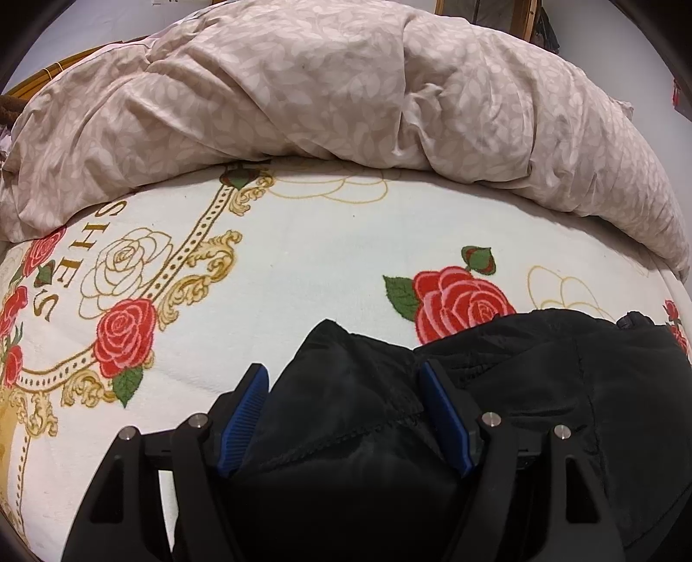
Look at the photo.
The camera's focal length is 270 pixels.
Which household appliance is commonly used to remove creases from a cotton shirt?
A clothes iron

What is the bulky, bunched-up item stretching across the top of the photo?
A beige leaf-print duvet

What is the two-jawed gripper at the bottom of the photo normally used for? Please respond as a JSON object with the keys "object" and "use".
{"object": "two-jawed gripper", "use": "grasping and moving objects"}

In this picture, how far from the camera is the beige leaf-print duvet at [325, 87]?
Roughly 0.187 m

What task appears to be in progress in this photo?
Handling or folding a black garment

